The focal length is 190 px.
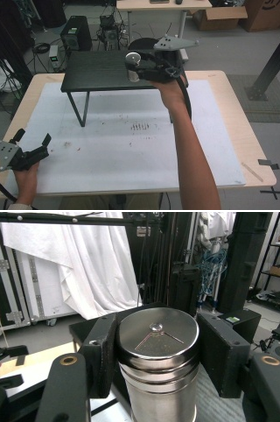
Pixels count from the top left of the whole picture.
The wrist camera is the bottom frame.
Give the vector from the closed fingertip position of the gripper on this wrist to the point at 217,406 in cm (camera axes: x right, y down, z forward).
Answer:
(6.9, 8.3, 7.8)

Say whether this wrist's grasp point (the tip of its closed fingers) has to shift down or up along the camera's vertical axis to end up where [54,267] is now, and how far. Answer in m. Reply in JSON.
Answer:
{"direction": "up", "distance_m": 0.440}

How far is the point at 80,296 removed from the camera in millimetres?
1799

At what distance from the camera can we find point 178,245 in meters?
2.24

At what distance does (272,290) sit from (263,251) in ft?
1.93

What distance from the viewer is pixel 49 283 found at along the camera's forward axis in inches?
67.08

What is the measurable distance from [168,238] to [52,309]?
126.0cm

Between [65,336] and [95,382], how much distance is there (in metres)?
1.85

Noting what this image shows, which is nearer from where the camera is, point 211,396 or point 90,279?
point 211,396

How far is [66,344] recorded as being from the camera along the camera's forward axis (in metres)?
0.65

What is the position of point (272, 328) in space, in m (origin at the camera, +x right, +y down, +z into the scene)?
(1.486, 0.133, 2.118)

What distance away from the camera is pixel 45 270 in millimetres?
1641

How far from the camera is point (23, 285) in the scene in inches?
63.45

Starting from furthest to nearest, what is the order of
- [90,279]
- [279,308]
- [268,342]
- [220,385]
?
[279,308]
[90,279]
[268,342]
[220,385]

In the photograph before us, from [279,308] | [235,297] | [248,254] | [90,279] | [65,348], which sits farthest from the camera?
[279,308]

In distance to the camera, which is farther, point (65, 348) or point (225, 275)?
point (225, 275)

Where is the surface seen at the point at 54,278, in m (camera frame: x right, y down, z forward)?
(-0.768, -0.343, 1.705)

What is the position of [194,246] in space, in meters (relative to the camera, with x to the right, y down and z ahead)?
(0.680, -0.892, 2.398)

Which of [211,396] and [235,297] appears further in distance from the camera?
[235,297]

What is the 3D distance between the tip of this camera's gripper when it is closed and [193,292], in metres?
2.12

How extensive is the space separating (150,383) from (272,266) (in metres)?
3.30

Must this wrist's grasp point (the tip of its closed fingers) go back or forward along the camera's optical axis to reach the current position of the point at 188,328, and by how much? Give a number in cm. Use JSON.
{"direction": "back", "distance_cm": 2.7}

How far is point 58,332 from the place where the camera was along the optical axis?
1.83 metres

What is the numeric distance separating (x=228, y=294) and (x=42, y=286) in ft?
6.56

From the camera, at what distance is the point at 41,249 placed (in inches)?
60.08

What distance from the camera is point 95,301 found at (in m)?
1.92

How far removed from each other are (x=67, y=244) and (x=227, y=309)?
189.0 centimetres
